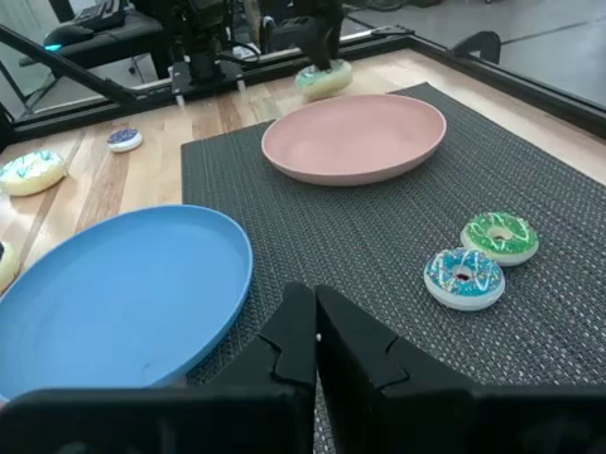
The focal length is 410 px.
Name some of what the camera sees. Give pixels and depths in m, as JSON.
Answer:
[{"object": "green donut", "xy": [499, 236], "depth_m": 0.299}]

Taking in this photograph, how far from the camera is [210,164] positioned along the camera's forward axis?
1.604 feet

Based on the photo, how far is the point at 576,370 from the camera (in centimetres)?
22.9

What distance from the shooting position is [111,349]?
0.269m

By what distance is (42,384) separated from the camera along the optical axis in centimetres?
25.0

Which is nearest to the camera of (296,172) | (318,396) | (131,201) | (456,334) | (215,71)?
(318,396)

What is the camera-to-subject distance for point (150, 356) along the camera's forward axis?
0.854ft

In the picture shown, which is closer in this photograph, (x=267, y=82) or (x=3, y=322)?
(x=3, y=322)

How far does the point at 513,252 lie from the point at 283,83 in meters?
0.533

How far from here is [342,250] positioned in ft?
1.089

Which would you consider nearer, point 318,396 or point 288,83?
point 318,396

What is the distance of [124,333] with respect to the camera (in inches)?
11.03

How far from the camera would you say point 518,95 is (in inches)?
20.38

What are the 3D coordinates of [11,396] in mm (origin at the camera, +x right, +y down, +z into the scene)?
(-175, 102, 233)

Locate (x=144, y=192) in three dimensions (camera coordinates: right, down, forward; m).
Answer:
(-0.181, -0.040, 0.457)

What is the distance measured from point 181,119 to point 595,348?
0.589 m

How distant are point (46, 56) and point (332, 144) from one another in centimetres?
51.8

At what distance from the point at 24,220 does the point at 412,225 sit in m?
0.415
